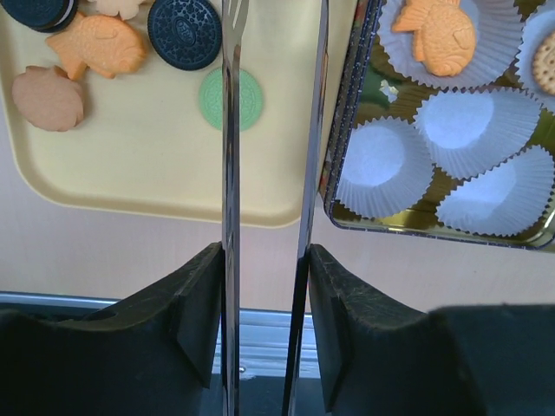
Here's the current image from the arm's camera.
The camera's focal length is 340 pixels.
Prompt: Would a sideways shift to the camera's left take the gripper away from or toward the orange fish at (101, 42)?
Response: toward

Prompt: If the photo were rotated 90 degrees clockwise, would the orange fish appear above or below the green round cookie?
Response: above

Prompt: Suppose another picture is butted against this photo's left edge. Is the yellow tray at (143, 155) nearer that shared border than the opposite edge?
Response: yes

